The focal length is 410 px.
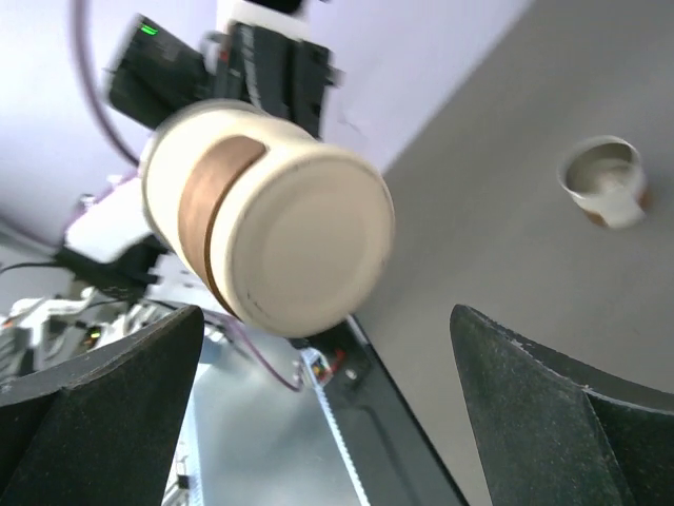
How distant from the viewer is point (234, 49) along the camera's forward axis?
23.2 centimetres

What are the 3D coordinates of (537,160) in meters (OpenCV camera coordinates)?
(0.305, -0.145, 0.622)

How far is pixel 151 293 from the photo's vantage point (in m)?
0.55

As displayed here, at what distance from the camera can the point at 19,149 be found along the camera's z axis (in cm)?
68.6

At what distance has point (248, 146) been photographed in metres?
0.13

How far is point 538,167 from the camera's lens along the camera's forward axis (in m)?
0.62

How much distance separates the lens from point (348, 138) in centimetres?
88.9

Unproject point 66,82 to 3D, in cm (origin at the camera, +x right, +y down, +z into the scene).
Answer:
(-43.6, -28.0, 65.7)

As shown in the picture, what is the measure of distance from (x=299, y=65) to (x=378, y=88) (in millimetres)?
666

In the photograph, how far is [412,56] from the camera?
83.5cm

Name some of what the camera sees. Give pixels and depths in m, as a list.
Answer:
- cup (269, 227): 0.125 m

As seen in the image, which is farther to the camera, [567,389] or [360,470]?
[360,470]

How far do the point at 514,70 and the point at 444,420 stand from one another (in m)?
0.62

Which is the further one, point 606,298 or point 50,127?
point 50,127

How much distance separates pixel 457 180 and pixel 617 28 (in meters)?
0.33

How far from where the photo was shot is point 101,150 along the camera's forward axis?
0.73 meters

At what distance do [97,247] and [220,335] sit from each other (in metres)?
0.58
